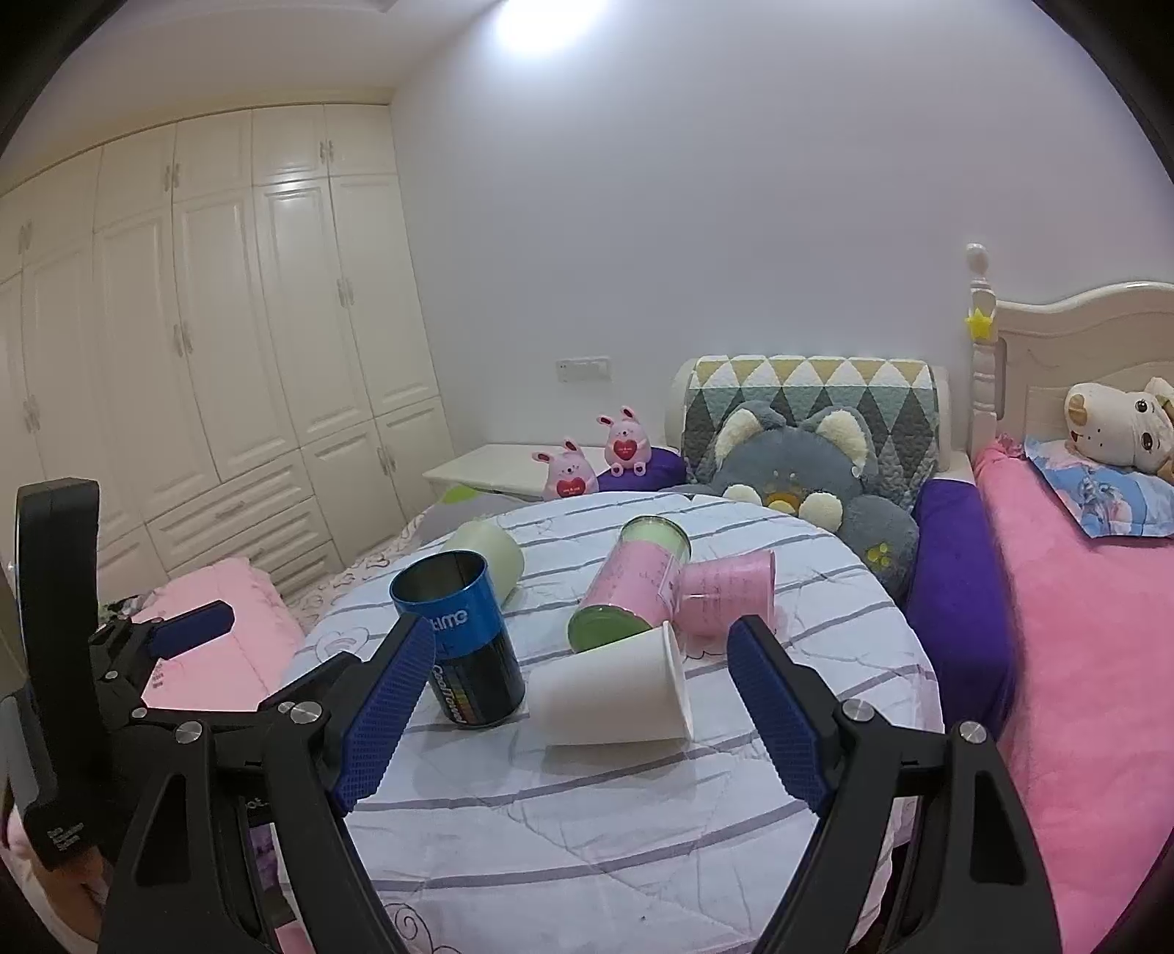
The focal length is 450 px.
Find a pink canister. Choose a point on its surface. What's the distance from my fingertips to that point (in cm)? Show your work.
Where the fingertips would meet: at (583, 627), depth ≈ 12.9 cm
Pink canister: at (633, 591), depth ≈ 30.7 cm
Forward = object depth - fingertip depth = 30.7 - 12.9 = 17.8 cm
Right of the fingertips ≈ 3.6 cm
Down from the fingertips ≈ 2.5 cm
Total distance = √(forward² + right² + down²) = √(17.8² + 3.6² + 2.5²) = 18.3 cm
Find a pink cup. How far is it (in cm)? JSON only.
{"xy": [719, 591], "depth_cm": 30.8}
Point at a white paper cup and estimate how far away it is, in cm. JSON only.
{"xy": [621, 690], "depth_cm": 22.7}
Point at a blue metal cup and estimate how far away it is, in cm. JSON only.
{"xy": [478, 684], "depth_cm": 27.1}
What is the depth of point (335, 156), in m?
1.49
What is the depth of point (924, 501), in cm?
71.6
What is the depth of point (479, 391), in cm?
200.8
